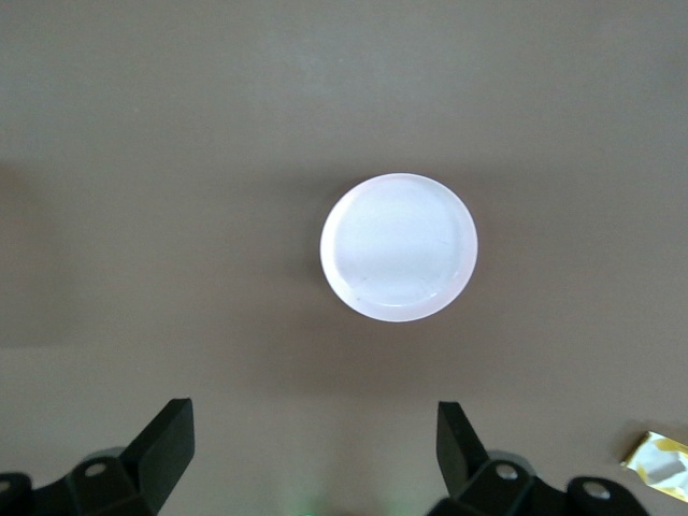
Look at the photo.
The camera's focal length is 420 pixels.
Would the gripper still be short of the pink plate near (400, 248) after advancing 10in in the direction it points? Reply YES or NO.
YES

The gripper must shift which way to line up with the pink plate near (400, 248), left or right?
The pink plate near (400, 248)? right.

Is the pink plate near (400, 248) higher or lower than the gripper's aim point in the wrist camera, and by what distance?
Nudge it 1.3in up.

